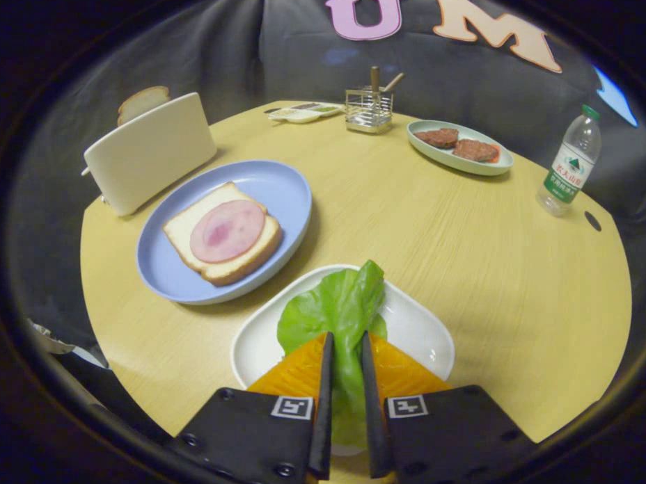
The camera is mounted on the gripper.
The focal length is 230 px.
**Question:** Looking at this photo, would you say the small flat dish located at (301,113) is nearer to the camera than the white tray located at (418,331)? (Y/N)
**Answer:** N

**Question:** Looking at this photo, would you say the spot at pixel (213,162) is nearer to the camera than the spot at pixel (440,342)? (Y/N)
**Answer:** N

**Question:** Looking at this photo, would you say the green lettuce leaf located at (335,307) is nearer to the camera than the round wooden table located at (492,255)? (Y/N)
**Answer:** Y

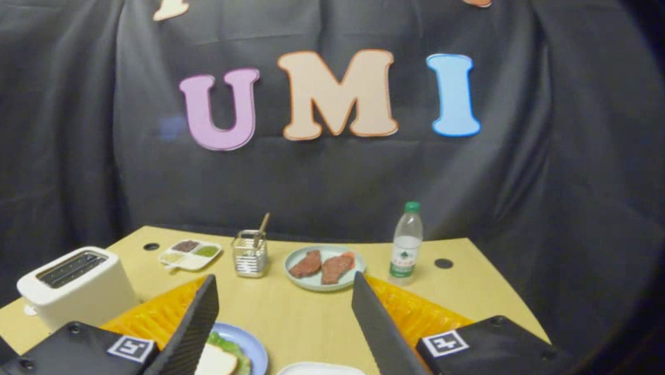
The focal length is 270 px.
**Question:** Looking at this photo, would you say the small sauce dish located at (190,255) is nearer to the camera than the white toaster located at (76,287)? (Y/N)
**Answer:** N

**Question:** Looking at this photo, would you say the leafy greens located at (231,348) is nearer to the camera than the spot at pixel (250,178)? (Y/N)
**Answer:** Y

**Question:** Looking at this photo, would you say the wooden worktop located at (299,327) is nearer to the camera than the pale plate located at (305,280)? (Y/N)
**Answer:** Y

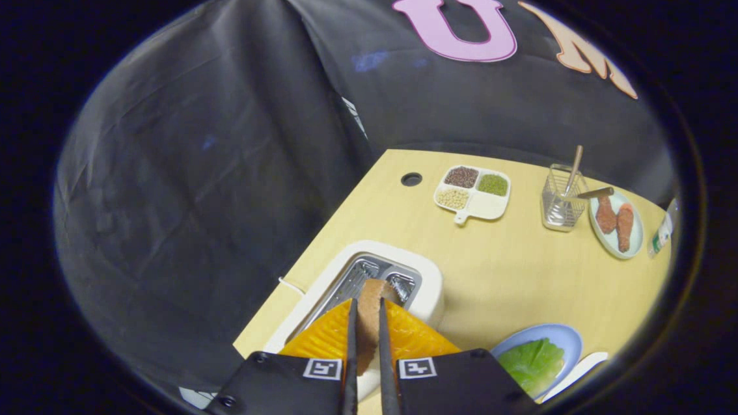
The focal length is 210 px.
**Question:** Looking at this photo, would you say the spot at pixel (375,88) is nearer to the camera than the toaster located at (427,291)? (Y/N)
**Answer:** N

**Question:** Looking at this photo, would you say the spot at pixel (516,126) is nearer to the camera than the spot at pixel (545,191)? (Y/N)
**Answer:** N

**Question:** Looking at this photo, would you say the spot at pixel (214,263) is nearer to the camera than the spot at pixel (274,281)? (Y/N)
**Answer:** Y

